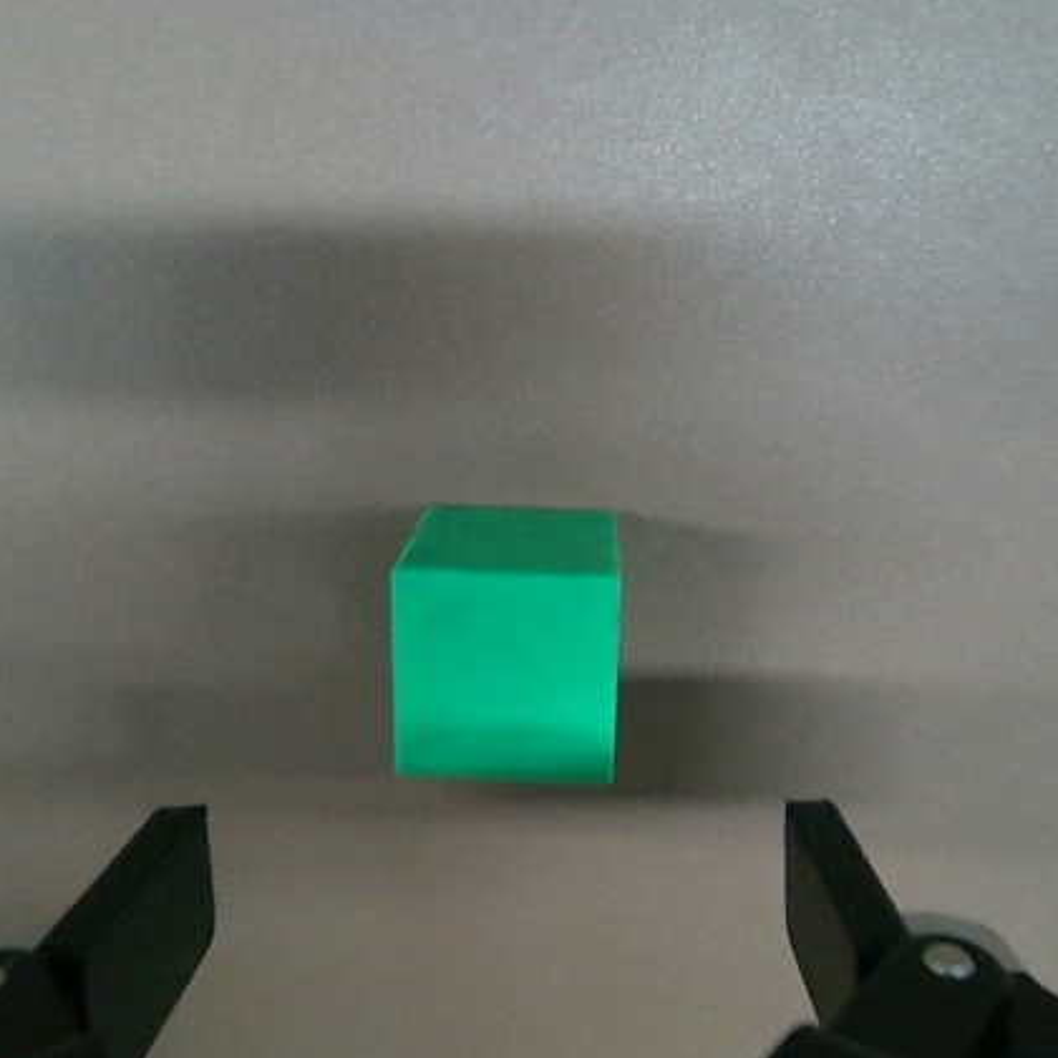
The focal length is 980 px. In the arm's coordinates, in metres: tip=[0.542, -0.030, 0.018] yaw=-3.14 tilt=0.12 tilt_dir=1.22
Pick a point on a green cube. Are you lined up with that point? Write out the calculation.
Green cube: at (502, 593)
Where the gripper would land: (510, 750)
Error right in the image: about 0.003 m
Error up in the image: about 0.044 m
Image right, in the arm's axes = (cos(yaw), sin(yaw)) = (cos(-3.14), sin(-3.14)) = (-1.000, -0.002)
Image up, in the arm's axes = (-sin(yaw), cos(yaw)) = (0.002, -1.000)
Move = error right * image right + error up * image up = 0.003 * (-1.000, -0.002) + 0.044 * (0.002, -1.000) = (-0.003, -0.044) m
Target = tip + move = (0.542, -0.030) + (-0.003, -0.044) = (0.539, -0.074) m
Distance to move = sqrt((-0.003)^2 + (-0.044)^2) = 0.044 m
Lined up (within 0.02 m)? 0.044 >= 0.02, so no
